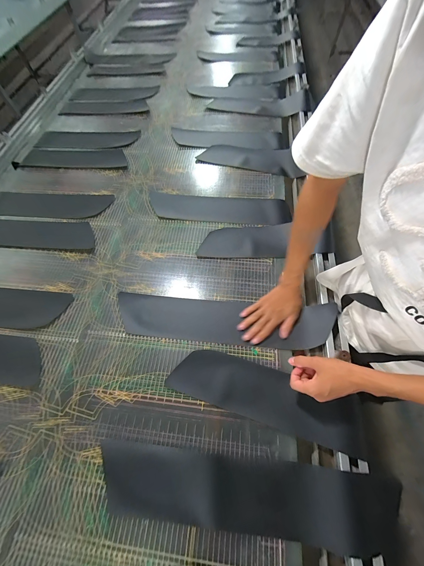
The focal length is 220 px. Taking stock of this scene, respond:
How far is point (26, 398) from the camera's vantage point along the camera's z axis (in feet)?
1.712

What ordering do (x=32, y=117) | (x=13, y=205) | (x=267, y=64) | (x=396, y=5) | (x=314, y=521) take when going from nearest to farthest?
(x=396, y=5), (x=314, y=521), (x=13, y=205), (x=32, y=117), (x=267, y=64)

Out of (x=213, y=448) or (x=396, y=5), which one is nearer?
(x=396, y=5)

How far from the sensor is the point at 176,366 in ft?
1.729

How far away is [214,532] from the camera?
0.404 m

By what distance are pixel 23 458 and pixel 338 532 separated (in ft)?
2.103

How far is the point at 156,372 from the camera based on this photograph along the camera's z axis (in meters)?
0.530

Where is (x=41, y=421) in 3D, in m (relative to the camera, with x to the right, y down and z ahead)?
(-0.394, 0.319, 0.499)

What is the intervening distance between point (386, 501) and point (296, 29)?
8.081 feet

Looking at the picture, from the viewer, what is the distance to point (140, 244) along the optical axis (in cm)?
69.3

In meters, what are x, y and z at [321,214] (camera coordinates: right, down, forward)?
(0.225, -0.142, 0.446)

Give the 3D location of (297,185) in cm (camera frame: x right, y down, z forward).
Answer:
(31.9, -36.2, 80.8)

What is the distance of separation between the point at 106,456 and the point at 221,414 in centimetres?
25.9

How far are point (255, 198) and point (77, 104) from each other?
1.062 m

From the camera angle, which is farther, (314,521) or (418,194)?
(314,521)

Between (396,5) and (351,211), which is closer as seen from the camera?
(396,5)

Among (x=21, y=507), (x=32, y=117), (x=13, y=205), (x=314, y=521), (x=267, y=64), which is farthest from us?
(x=267, y=64)

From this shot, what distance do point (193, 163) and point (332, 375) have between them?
85.7cm

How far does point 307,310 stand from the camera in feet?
1.842

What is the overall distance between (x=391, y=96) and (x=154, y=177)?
77.7 cm

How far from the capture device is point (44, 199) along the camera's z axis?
0.797 meters

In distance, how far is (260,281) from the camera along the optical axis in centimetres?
62.1

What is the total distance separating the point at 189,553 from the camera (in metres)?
0.397
